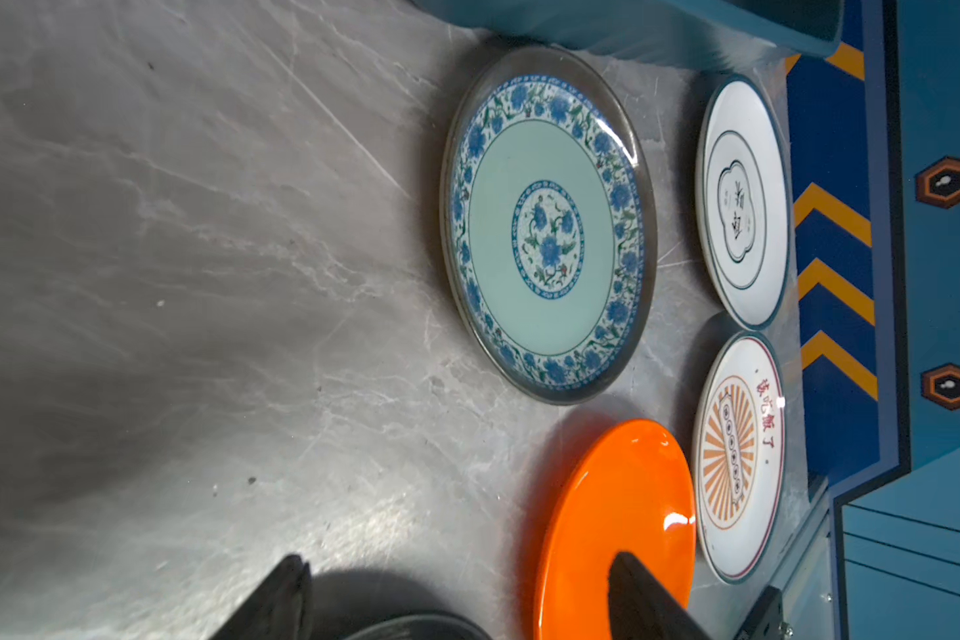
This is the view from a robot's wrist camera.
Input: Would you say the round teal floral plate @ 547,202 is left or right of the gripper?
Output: right
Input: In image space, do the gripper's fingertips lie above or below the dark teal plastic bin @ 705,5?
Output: below
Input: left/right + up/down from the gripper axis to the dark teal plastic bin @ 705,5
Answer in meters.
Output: right 0.096 m / up 0.115 m
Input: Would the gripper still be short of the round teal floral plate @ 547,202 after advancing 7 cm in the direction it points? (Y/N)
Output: Y
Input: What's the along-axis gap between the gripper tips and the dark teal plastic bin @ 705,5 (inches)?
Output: roughly 5.5 in
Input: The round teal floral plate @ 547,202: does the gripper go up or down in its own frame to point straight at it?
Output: up
